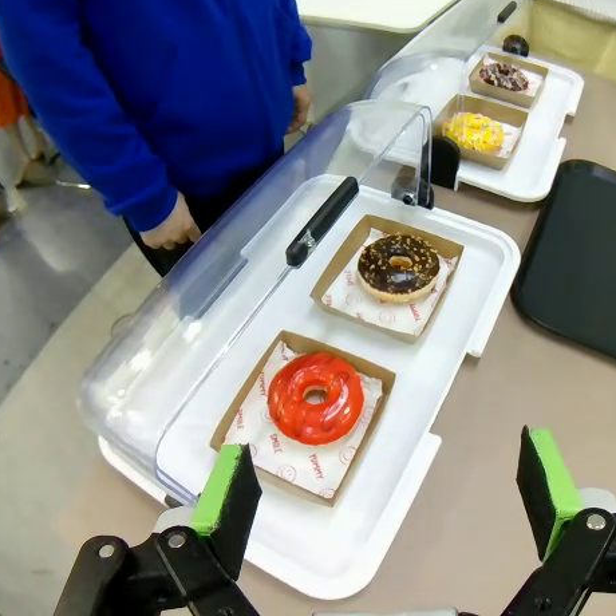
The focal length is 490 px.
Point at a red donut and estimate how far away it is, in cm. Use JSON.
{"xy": [315, 425], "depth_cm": 43.0}
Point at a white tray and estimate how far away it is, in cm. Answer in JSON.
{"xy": [526, 180], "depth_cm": 66.6}
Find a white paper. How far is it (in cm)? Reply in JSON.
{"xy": [318, 469], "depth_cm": 43.8}
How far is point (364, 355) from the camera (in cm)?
51.0
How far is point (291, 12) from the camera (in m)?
0.711
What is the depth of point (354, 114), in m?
0.475
